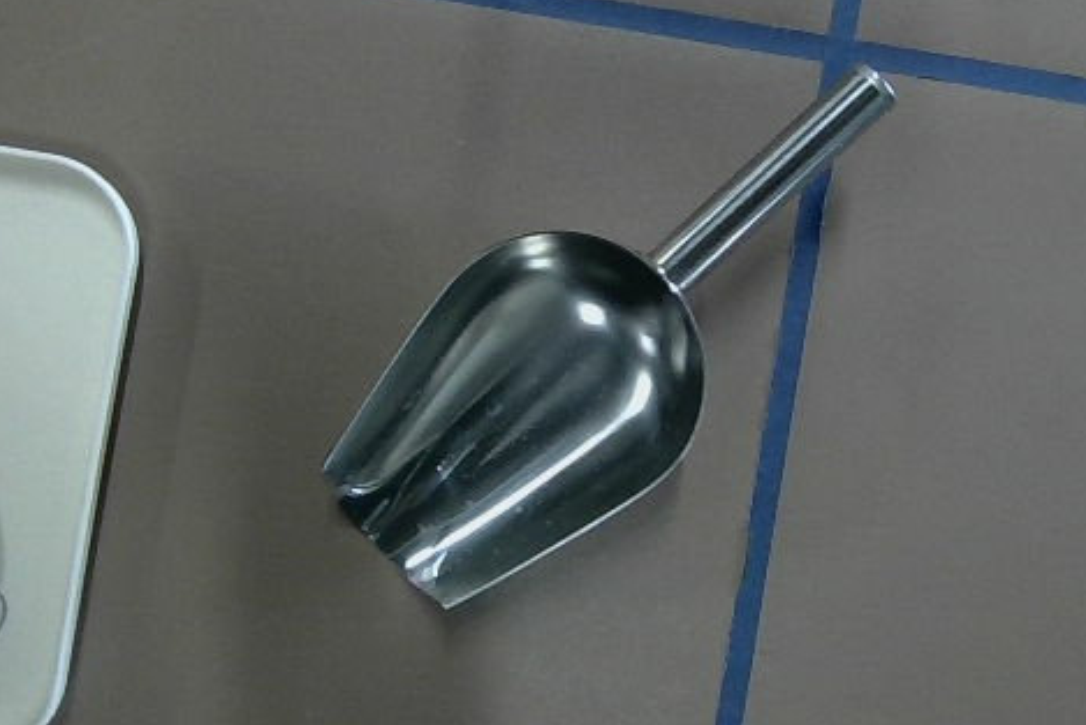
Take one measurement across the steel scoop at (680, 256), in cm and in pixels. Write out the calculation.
Actual span ≈ 23.7 cm
Endpoints: (384, 553), (867, 70)
Span in the image = √((867 − 384)² + (553 − 70)²) = 683 px
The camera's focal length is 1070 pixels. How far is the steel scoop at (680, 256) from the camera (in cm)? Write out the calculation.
Depth = focal length × actual span ÷ span in the image = 1070 × 23.7 ÷ 683 = 37.1 cm
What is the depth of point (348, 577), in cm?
39.8
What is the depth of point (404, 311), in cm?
39.7
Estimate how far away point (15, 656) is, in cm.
39.3
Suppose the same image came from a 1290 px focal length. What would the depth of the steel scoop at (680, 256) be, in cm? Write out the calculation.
Depth = focal length × actual span ÷ span in the image = 1290 × 23.7 ÷ 683 = 44.8 cm
